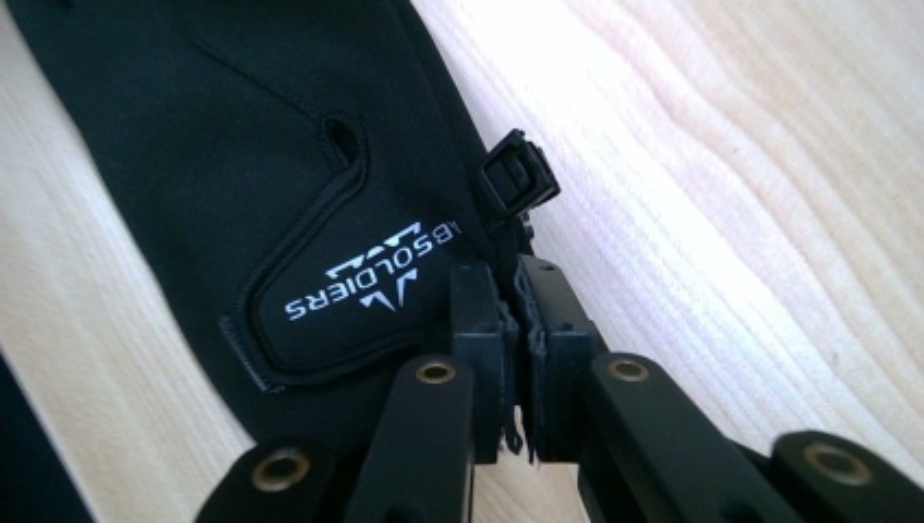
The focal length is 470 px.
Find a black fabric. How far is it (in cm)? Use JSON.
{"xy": [271, 116], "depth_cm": 13.5}
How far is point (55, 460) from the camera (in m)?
0.15
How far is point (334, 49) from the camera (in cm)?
13.5
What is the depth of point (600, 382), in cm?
7.0
